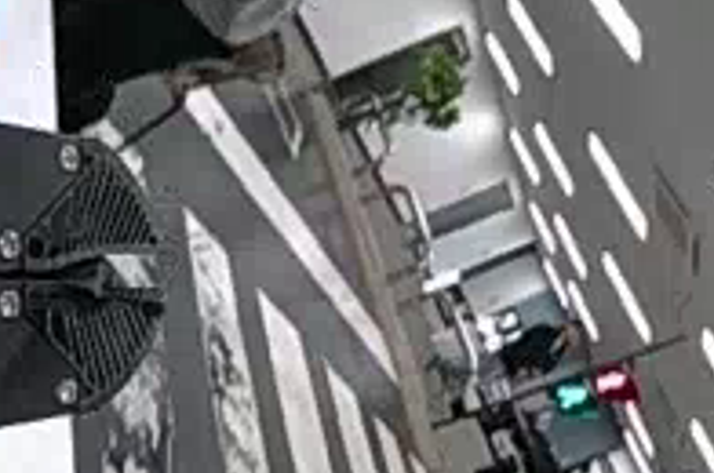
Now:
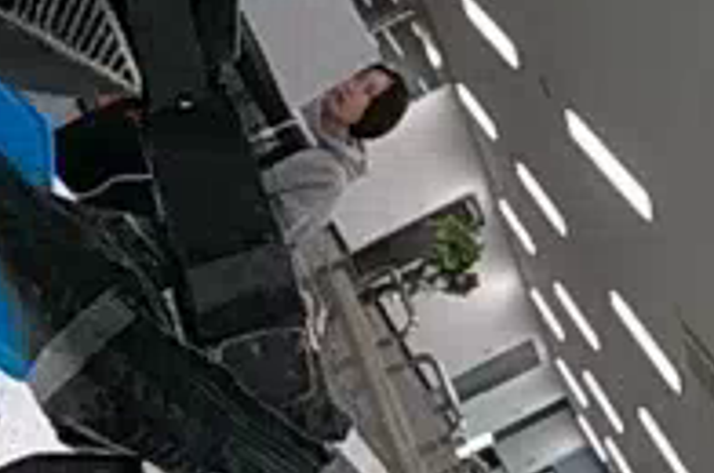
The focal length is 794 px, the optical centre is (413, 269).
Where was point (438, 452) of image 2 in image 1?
[405, 281]
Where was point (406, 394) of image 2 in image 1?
[377, 223]
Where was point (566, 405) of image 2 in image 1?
[534, 249]
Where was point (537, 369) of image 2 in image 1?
[509, 211]
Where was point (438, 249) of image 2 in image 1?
[421, 79]
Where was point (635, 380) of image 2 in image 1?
[603, 224]
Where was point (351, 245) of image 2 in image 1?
[332, 70]
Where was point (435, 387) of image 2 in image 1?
[407, 220]
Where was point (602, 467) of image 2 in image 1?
[562, 311]
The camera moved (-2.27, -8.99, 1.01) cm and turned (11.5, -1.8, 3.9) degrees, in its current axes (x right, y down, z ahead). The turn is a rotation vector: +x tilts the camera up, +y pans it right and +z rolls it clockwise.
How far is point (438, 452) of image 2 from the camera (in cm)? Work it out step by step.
Same point in image 1: (405, 281)
Lens distortion: small
With the camera's turn undone = (405, 281) rotated by (-11.5, 1.8, -3.9) degrees = (437, 443)
Shift in y = 443 − 452 = -9 px, too small to triangulate
Depth by eye ≈ 791.9 cm
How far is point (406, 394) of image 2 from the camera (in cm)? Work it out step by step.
Same point in image 1: (377, 223)
Lens distortion: small
With the camera's turn undone = (377, 223) rotated by (-11.5, 1.8, -3.9) degrees = (404, 385)
Shift in y = 385 − 394 = -9 px, too small to triangulate
Depth by eye ≈ 816.2 cm
